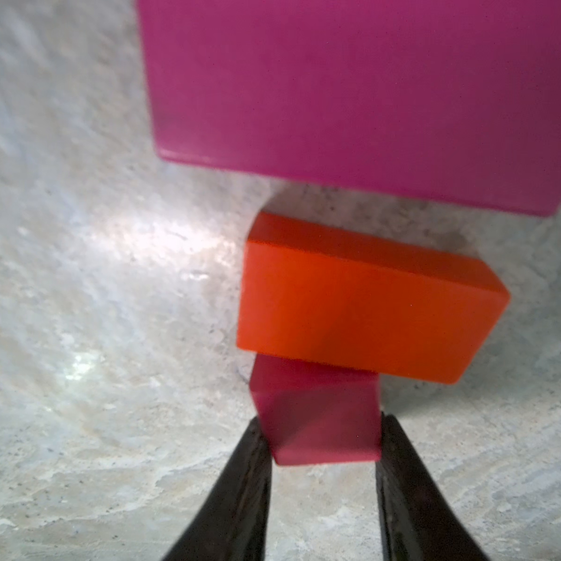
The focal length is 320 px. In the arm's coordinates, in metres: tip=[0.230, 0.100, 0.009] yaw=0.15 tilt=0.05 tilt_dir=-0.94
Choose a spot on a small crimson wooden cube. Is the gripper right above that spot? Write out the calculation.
Small crimson wooden cube: pixel (313, 413)
Spot straight below the gripper: (319, 430)
Gap right in the picture ≈ -0.001 m
Gap up in the picture ≈ 0.024 m
Picture right, in the arm's axes = (cos(yaw), sin(yaw)) = (cos(0.15), sin(0.15)) = (0.989, 0.149)
Picture up, in the arm's axes = (-sin(yaw), cos(yaw)) = (-0.149, 0.989)
Move = gap right * picture right + gap up * picture up = -0.001 * (0.989, 0.149) + 0.024 * (-0.149, 0.989) = (-0.005, 0.024) m
Target = tip + move = (0.230, 0.100) + (-0.005, 0.024) = (0.225, 0.124) m
Length of the move = sqrt((-0.005)^2 + 0.024^2) = 0.025 m
Lined up (within 0.02 m)? 0.025 >= 0.02, so no
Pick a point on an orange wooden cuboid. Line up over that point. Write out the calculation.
Orange wooden cuboid: pixel (363, 311)
Spot straight below the gripper: (319, 430)
Gap right in the picture ≈ 0.009 m
Gap up in the picture ≈ 0.053 m
Picture right, in the arm's axes = (cos(yaw), sin(yaw)) = (cos(0.15), sin(0.15)) = (0.989, 0.149)
Picture up, in the arm's axes = (-sin(yaw), cos(yaw)) = (-0.149, 0.989)
Move = gap right * picture right + gap up * picture up = 0.009 * (0.989, 0.149) + 0.053 * (-0.149, 0.989) = (0.001, 0.054) m
Target = tip + move = (0.230, 0.100) + (0.001, 0.054) = (0.231, 0.154) m
Length of the move = sqrt(0.001^2 + 0.054^2) = 0.054 m
Already lined up (within 0.02 m)? 0.054 >= 0.02, so no
